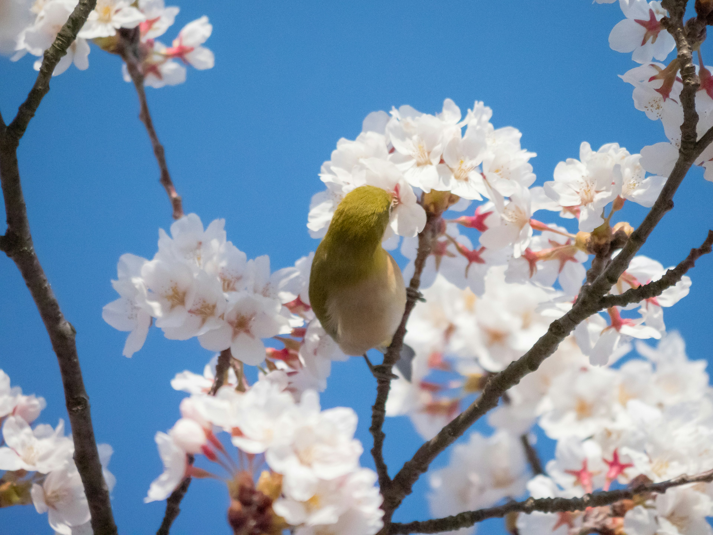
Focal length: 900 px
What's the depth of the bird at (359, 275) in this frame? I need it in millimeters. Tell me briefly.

Its depth is about 419 mm.

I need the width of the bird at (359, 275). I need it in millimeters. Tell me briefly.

Just about 44 mm.

